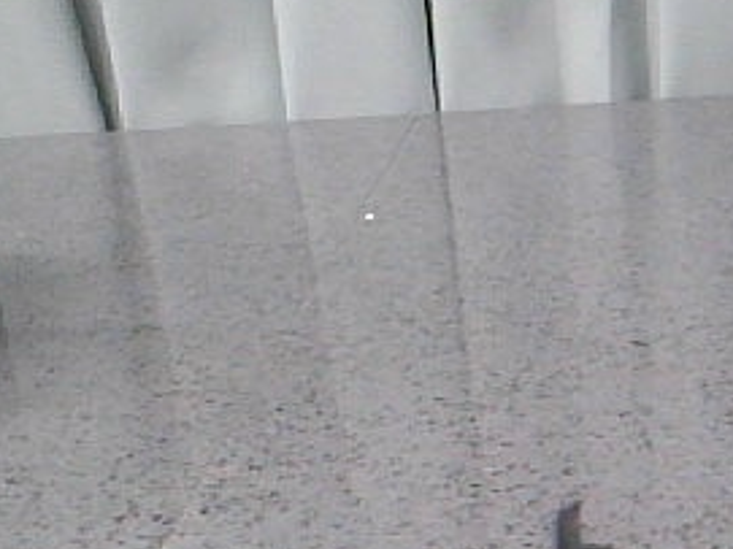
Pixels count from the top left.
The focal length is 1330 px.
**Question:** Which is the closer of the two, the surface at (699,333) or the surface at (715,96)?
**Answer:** The surface at (699,333)

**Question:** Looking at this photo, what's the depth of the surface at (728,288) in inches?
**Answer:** 18.5 inches

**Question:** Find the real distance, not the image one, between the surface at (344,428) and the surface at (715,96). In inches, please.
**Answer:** 17.0 inches

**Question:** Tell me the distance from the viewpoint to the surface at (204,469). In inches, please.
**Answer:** 15.3 inches

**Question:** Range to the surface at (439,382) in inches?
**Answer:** 16.6 inches

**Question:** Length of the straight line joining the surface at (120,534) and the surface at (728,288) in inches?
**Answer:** 9.1 inches

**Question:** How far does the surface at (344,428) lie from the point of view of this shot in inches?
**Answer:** 15.8 inches

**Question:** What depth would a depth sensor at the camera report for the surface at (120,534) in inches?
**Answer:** 14.1 inches

